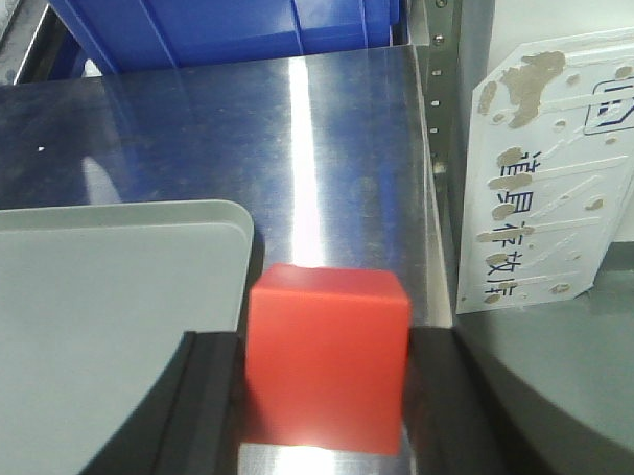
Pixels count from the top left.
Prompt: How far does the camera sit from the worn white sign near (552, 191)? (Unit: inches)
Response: From where the picture was taken, the worn white sign near (552, 191) is about 35.4 inches away.

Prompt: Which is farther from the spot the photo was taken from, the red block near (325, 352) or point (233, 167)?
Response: From the camera's viewpoint, the farther of the red block near (325, 352) and point (233, 167) is point (233, 167).

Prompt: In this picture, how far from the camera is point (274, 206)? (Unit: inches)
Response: The distance from the camera to point (274, 206) is 15.4 inches.

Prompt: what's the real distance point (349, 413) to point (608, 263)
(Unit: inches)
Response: A straight line from point (349, 413) to point (608, 263) would be 48.1 inches long.

